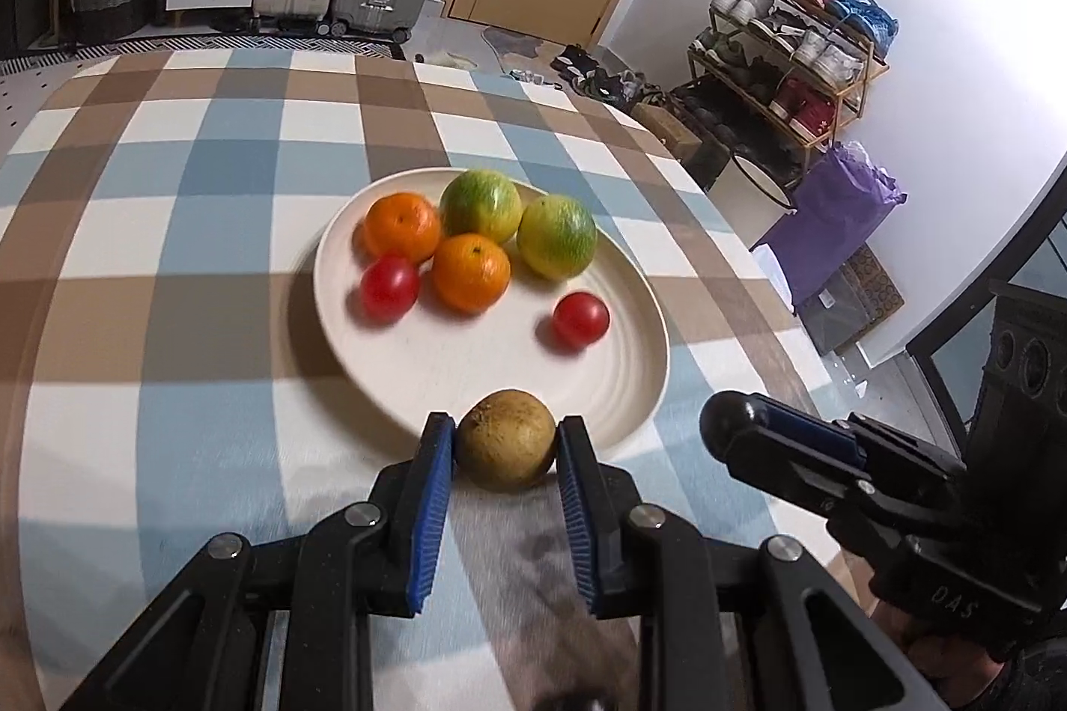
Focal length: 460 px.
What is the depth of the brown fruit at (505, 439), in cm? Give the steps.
True size ≈ 2.8 cm
Endpoints: (503, 491), (507, 389)
Size in pixels = √((507 - 503)² + (491 - 389)²) = 102 px
Distance = focal length · true size / size in pixels = 460 · 2.8 / 102 = 12.6 cm
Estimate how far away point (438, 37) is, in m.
1.792
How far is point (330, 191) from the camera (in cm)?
28.0
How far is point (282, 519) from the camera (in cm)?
15.4
